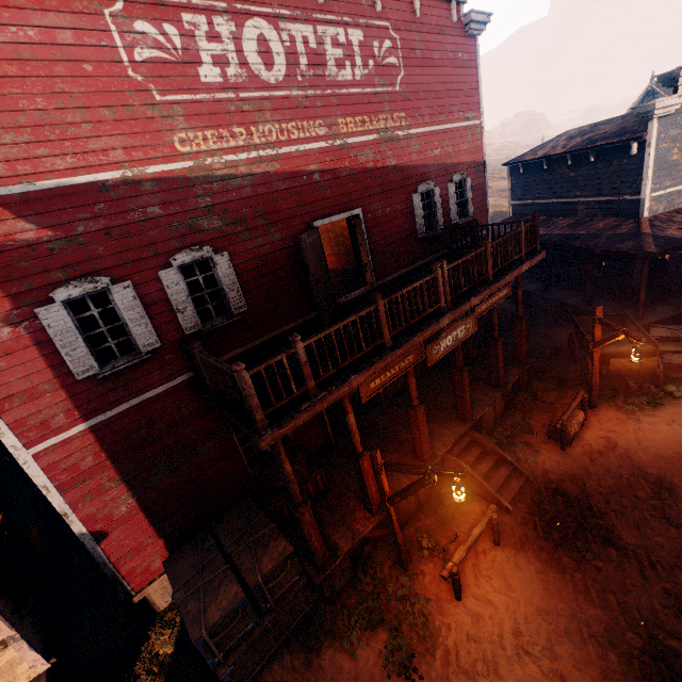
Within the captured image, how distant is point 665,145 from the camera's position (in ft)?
40.4

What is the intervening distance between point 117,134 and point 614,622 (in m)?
12.2

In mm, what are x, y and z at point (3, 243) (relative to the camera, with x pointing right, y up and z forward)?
(-5270, 1524, 5328)

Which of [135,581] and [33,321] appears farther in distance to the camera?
[135,581]

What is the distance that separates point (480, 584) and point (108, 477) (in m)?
7.80

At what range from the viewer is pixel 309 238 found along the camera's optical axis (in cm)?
793

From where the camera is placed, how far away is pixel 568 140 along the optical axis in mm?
16234

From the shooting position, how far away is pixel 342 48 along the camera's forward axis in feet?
28.2

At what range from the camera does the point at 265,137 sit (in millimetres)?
7707

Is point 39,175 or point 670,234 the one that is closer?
point 39,175

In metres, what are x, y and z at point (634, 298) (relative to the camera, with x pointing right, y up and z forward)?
(11.95, 1.71, 13.88)

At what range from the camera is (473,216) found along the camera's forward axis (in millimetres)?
13484

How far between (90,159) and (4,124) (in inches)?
41.4

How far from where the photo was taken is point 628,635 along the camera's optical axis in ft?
18.9

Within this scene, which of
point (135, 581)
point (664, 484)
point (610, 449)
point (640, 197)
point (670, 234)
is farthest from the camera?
point (640, 197)

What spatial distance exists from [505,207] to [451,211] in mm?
33737

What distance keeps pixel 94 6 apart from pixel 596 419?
48.5 feet

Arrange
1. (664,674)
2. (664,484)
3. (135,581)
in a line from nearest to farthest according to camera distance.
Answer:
(664,674) < (135,581) < (664,484)

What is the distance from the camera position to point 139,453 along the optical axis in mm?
7047

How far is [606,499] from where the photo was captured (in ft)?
26.1

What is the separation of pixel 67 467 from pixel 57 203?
4.68 meters

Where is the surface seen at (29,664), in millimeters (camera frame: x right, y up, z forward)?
(-5759, -5976, 6301)
